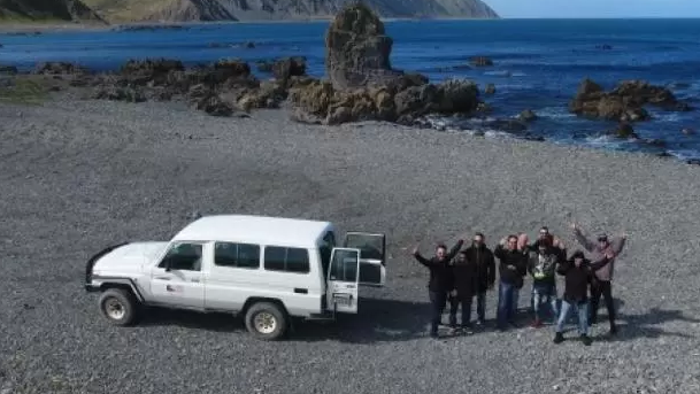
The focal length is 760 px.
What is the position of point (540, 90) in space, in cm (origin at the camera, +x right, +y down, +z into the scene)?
(1856, -1036, 7381)

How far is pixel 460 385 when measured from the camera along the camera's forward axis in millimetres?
14166

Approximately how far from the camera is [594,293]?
16021 mm

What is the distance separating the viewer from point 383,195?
2838 cm

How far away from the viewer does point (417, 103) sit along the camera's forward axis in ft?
176

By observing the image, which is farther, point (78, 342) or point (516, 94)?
point (516, 94)

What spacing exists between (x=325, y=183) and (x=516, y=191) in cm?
745

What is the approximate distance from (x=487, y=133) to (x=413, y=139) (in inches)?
344

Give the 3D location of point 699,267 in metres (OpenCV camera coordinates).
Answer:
(9.72, 1.94, 20.71)

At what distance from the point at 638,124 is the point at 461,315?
40.5 meters

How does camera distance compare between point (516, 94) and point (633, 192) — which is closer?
point (633, 192)

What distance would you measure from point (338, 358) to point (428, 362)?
5.93 ft

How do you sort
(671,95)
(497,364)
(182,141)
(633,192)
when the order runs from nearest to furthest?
1. (497,364)
2. (633,192)
3. (182,141)
4. (671,95)

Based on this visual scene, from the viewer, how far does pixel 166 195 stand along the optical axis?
27917 mm

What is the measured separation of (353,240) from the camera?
17.1m

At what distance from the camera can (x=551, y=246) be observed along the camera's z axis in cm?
1670

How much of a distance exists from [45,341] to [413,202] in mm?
14702

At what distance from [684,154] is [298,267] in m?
33.6

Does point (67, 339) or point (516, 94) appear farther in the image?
point (516, 94)

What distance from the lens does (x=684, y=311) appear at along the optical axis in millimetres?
17563

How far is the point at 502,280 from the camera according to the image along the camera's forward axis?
651 inches

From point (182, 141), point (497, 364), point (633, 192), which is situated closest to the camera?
point (497, 364)

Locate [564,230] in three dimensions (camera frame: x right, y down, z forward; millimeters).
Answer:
(7024, 1087, 24587)
